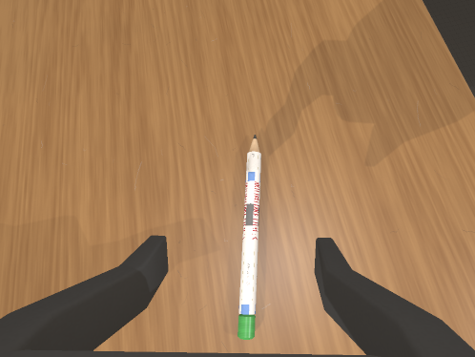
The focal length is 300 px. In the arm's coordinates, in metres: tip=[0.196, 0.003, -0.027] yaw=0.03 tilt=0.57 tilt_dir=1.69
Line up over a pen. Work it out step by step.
Pen: pixel (250, 244)
Spot straight below the gripper: (251, 260)
Offset right in the picture ~ -0.001 m
Offset up in the picture ~ 0.007 m
Picture right, in the arm's axes = (cos(yaw), sin(yaw)) = (cos(0.03), sin(0.03)) = (1.000, 0.030)
Picture up, in the arm's axes = (-sin(yaw), cos(yaw)) = (-0.030, 1.000)
Move = offset right * picture right + offset up * picture up = -0.001 * (1.000, 0.030) + 0.007 * (-0.030, 1.000) = (-0.001, 0.007) m
Target = tip + move = (0.196, 0.003) + (-0.001, 0.007) = (0.195, 0.010) m
Distance to move = sqrt((-0.001)**2 + 0.007**2) = 0.007 m
Lined up before the move (within 0.02 m)? 0.007 < 0.02, so yes
